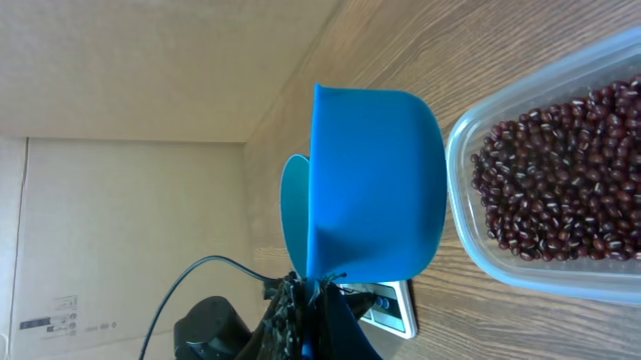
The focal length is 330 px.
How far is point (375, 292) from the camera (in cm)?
41.8
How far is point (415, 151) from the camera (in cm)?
9.6
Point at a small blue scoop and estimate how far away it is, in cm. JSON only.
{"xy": [377, 154], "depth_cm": 9.4}
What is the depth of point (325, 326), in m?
0.066
